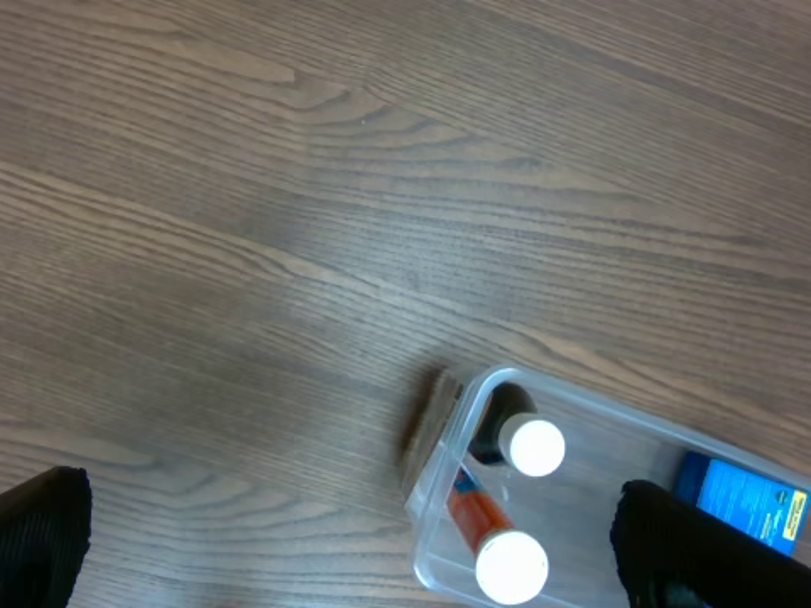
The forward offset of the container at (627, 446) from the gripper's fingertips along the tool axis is 0.250 m.
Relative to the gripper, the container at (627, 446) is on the right.
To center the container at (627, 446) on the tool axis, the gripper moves 0.207 m to the right and 0.203 m down.
